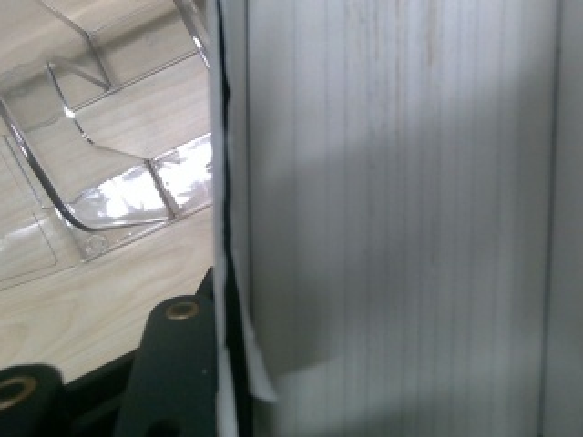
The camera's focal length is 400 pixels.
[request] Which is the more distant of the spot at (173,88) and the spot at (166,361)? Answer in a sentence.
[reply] That's the spot at (173,88).
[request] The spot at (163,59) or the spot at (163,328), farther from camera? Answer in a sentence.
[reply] I think the spot at (163,59).
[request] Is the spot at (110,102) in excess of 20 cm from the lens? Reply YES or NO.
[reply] YES
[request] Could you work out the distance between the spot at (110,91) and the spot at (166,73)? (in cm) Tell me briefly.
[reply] 4.1 cm
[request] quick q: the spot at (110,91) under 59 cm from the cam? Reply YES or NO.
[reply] YES
